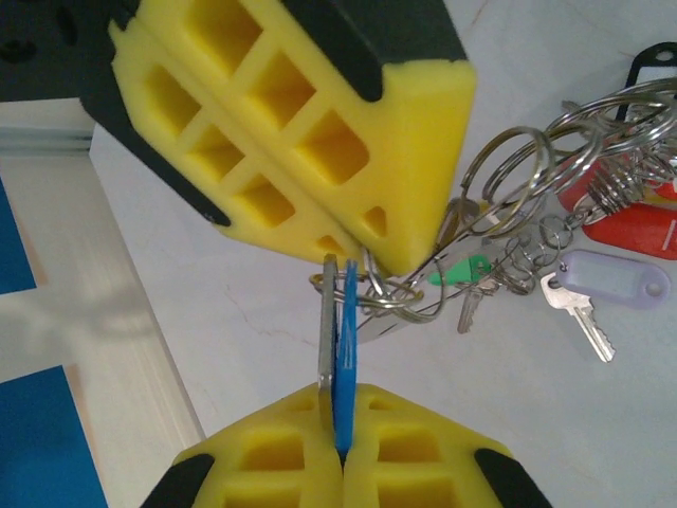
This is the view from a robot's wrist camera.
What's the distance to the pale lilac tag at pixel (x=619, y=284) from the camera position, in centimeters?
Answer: roughly 20.2 cm
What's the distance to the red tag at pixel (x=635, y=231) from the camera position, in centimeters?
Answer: roughly 18.7 cm
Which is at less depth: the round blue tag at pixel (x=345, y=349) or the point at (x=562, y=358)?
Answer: the round blue tag at pixel (x=345, y=349)
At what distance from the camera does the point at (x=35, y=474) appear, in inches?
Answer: roughly 19.5 in
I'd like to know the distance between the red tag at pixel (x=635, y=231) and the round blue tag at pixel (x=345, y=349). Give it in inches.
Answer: roughly 7.2 in
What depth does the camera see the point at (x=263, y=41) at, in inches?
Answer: roughly 2.3 in
